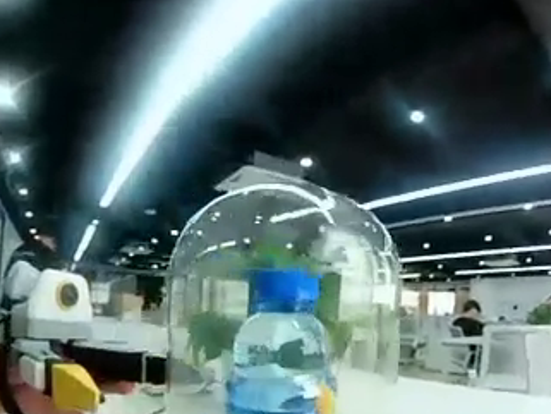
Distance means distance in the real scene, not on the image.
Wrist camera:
The distance of point (227, 138) from point (363, 50) is about 1.73 m.
The distance from the camera to point (110, 38) comes out to 2.39 m.
From the viewpoint of this photo, point (308, 322) is 0.20 m away.
